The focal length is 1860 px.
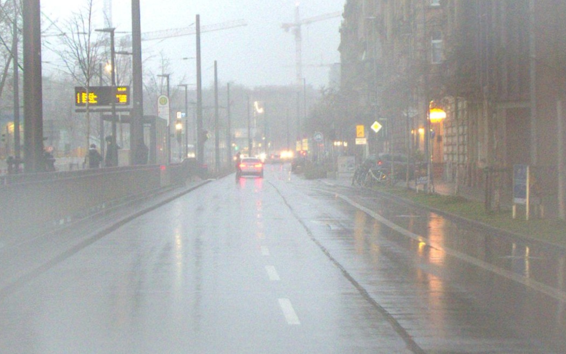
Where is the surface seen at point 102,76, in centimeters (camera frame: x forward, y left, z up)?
(4733, 460, 254)

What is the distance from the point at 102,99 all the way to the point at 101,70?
2.55 feet

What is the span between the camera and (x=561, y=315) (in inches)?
1046

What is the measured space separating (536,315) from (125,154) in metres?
29.0

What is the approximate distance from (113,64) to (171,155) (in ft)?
63.1

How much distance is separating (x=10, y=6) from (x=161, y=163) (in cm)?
4157

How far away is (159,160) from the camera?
61246mm

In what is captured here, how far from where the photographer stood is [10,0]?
64.7ft

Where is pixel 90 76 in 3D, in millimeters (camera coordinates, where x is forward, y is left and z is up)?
(47258, 4900, 2541)

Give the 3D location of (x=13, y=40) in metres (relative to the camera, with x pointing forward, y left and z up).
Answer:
(19.69, 2.87, 1.44)

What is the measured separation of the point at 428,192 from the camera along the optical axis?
76.7 meters

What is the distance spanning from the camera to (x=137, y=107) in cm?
5609

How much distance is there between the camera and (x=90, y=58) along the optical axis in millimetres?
47386

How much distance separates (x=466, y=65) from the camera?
5786cm

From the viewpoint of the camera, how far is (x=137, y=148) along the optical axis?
54.3 metres

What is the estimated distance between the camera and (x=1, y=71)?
1975 cm

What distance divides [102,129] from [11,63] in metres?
27.6
